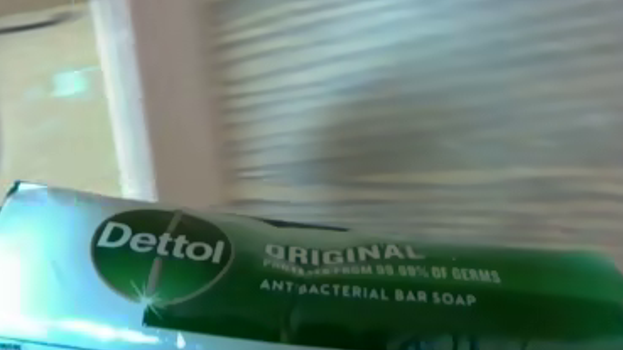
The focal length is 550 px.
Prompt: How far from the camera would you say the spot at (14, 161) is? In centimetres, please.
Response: It's roughly 31.2 cm from the lens.

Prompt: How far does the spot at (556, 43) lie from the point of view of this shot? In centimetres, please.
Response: 26.2 cm.

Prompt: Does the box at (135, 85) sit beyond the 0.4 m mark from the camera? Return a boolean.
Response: false

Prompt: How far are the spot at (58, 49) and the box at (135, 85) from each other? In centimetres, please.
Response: They're about 13.3 cm apart.

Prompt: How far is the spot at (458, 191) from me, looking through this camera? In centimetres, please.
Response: The spot at (458, 191) sits about 27.8 cm away.

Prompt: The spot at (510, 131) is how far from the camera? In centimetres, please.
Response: Approximately 27.0 cm.

